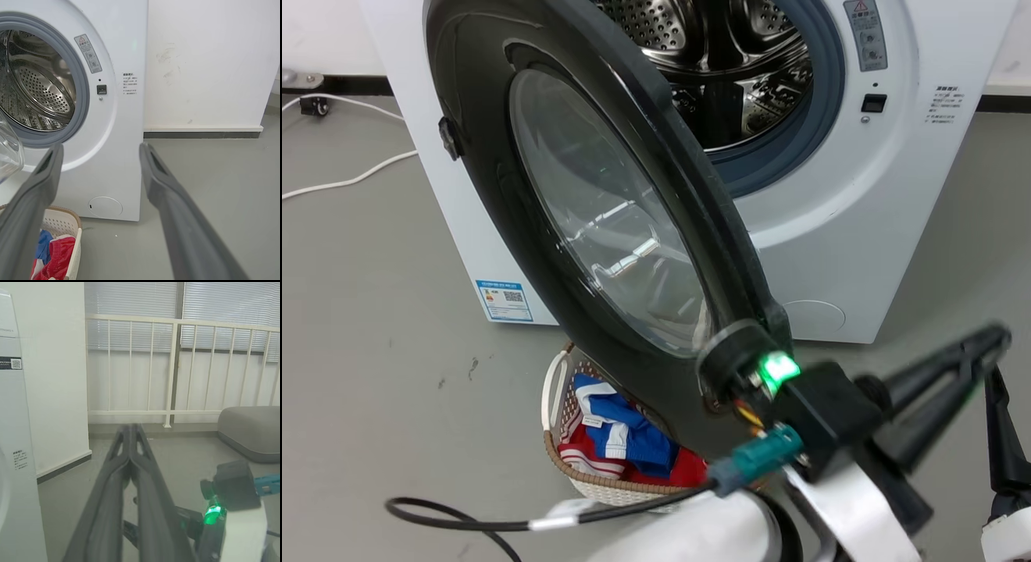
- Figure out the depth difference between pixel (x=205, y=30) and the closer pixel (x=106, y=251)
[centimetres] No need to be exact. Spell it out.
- Thirty-two centimetres
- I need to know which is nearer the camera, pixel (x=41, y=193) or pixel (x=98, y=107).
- Pixel (x=41, y=193)
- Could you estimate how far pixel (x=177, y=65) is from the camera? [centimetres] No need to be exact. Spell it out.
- Ninety-nine centimetres
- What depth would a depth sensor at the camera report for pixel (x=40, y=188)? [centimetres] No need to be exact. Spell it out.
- Eight centimetres
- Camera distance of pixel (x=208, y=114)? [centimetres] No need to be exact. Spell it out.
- One hundred twelve centimetres
